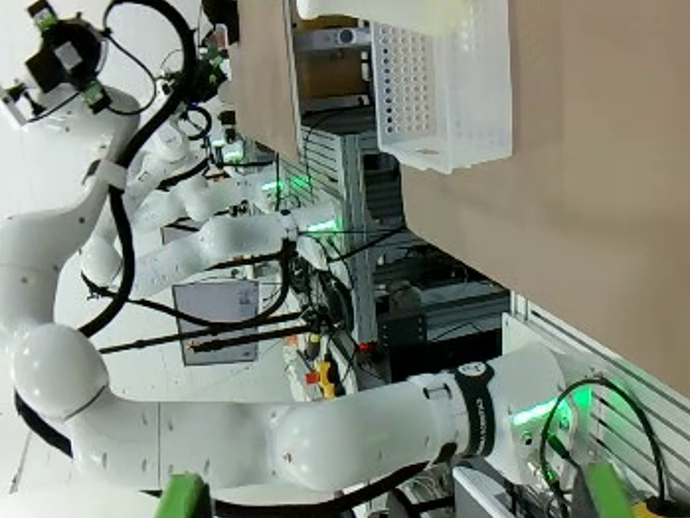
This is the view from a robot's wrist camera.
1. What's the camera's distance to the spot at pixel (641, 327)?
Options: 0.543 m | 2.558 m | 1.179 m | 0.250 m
0.543 m
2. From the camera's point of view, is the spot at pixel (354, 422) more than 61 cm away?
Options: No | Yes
Yes
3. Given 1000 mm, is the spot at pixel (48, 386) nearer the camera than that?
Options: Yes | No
Yes
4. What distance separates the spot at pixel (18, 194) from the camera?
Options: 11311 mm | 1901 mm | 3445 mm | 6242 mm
3445 mm
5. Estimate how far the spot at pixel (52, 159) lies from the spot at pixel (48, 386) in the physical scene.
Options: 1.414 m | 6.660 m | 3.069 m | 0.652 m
3.069 m
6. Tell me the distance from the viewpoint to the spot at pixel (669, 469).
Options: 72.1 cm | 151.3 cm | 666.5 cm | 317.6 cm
72.1 cm
